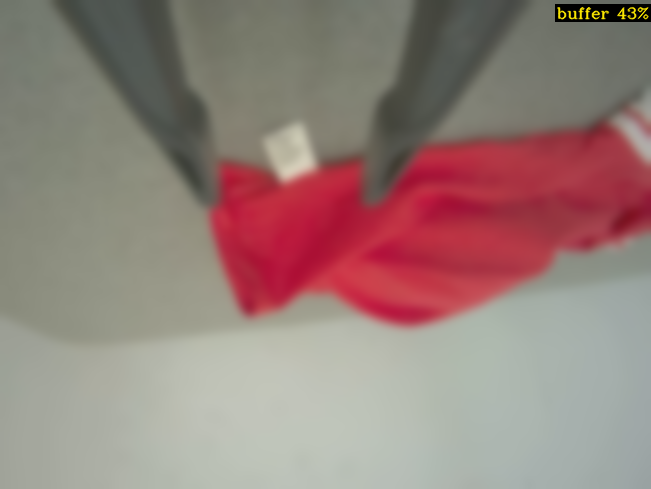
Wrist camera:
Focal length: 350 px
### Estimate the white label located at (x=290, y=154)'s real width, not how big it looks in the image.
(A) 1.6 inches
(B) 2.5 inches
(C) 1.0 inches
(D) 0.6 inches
(C)

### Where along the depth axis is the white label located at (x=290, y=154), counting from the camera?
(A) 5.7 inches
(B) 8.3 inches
(B)

